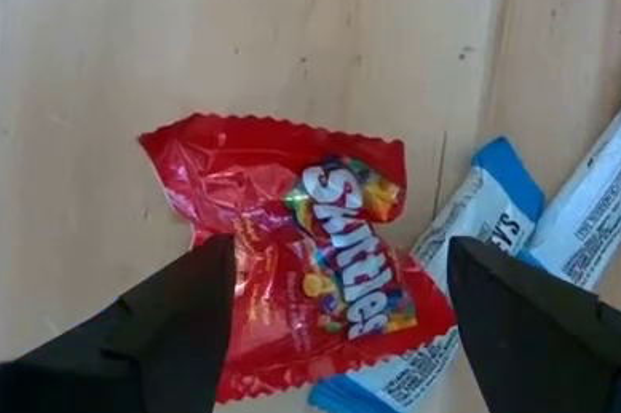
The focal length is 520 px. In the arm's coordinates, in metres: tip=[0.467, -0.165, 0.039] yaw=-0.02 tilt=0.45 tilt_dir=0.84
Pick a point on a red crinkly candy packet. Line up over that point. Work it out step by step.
Red crinkly candy packet: at (283, 184)
Going straight down, the gripper lands at: (328, 250)
Offset right in the image ≈ -0.010 m
Offset up in the image ≈ 0.015 m
Image right, in the arm's axes = (cos(yaw), sin(yaw)) = (cos(-0.02), sin(-0.02)) = (1.000, -0.020)
Image up, in the arm's axes = (-sin(yaw), cos(yaw)) = (0.020, 1.000)
Move = offset right × image right + offset up × image up = -0.010 × (1.000, -0.020) + 0.015 × (0.020, 1.000) = (-0.010, 0.015) m
New position = tip + move = (0.467, -0.165) + (-0.010, 0.015) = (0.457, -0.150) m
Distance to move = √((-0.010)² + 0.015²) = 0.018 m
Lined up before moving (within 0.02 m)? 0.018 < 0.02, so yes
